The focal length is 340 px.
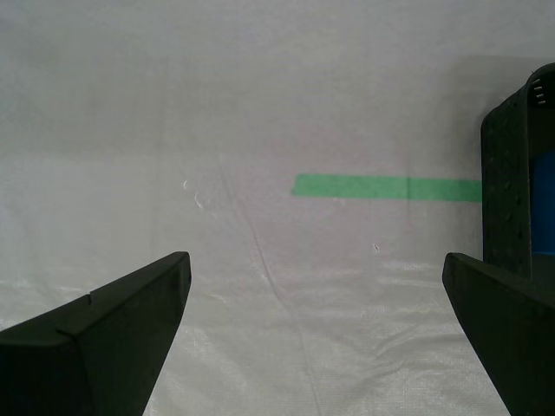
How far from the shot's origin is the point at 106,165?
0.901ft

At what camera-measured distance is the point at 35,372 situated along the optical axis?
0.163 ft

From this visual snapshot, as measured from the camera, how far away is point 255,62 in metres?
0.285

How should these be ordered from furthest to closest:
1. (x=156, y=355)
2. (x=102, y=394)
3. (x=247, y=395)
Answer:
(x=247, y=395) > (x=156, y=355) > (x=102, y=394)

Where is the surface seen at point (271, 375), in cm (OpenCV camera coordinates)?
(-1.0, 12.6, 25.9)

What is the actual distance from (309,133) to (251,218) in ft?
0.275

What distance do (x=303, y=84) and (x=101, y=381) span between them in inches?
10.39

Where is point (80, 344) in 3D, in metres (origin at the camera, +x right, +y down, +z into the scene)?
(-0.035, 0.023, 0.059)

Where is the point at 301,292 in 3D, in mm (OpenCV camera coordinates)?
(13, 63, 266)

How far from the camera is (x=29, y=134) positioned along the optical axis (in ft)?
0.909

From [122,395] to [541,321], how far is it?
0.292 ft

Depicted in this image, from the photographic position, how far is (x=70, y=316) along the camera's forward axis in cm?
6.4

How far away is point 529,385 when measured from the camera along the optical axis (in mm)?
74

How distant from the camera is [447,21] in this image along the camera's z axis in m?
0.292

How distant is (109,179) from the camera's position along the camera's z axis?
0.273 metres

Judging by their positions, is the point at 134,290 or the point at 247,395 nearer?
the point at 134,290

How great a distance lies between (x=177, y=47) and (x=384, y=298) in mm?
268

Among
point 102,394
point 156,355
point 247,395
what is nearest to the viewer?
point 102,394

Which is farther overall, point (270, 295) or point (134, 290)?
point (270, 295)

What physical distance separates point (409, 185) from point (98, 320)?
0.837 ft

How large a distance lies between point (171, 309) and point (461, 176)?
0.260 m

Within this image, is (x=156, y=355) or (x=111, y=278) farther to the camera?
(x=111, y=278)

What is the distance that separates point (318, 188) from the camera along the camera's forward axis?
274mm
